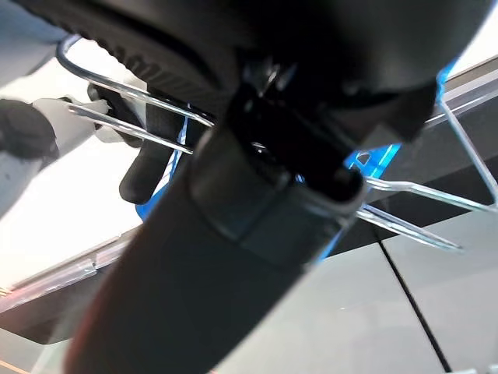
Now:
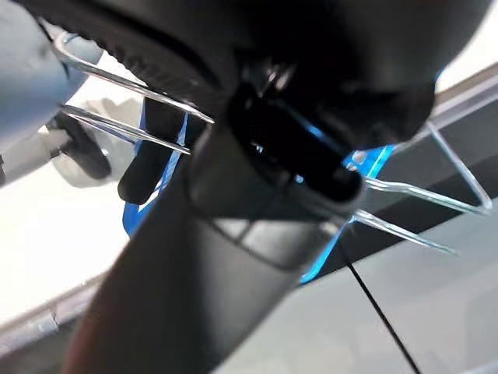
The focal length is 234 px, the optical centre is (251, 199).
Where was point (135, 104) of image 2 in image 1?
hidden
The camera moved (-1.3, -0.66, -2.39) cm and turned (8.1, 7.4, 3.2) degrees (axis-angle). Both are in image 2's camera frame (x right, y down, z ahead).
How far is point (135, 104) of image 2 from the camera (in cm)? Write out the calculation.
Match in image 1: hidden, so can't triangulate
Estimated depth ~ 49.7 cm
